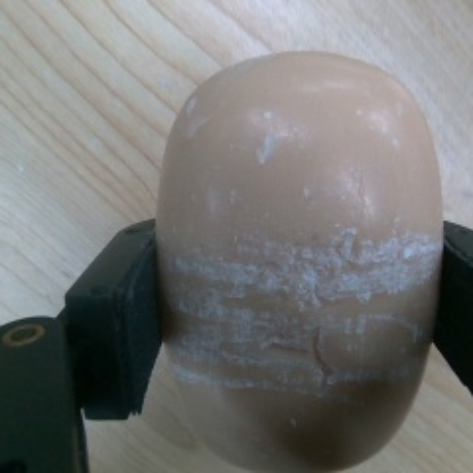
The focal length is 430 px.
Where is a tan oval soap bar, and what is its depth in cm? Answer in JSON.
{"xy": [300, 202], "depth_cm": 6.7}
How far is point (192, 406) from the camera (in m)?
0.084
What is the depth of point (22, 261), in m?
0.139
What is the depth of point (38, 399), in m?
0.054
